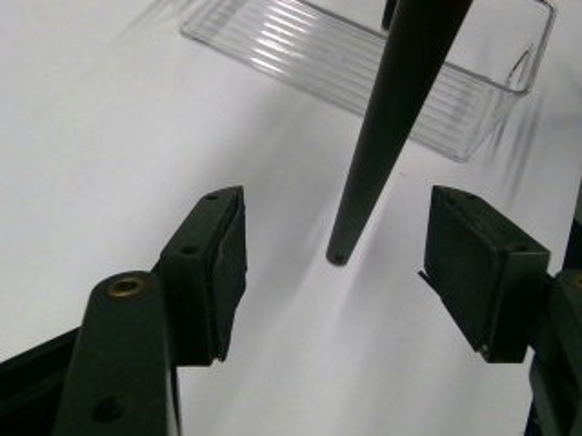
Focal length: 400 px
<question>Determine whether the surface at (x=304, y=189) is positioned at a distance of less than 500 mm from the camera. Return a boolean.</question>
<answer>True</answer>
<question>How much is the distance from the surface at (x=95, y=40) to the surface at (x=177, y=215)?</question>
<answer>Approx. 170 mm</answer>
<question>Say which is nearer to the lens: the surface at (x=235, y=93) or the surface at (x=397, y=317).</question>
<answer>The surface at (x=397, y=317)</answer>
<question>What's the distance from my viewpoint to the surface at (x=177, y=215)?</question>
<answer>Approx. 254 mm</answer>
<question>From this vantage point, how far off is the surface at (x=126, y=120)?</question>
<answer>Approx. 283 mm</answer>
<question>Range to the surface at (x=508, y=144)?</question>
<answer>Approx. 292 mm</answer>
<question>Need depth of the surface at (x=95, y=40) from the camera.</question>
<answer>Approx. 315 mm</answer>
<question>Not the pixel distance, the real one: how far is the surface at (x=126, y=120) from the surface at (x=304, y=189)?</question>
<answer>Approx. 135 mm</answer>
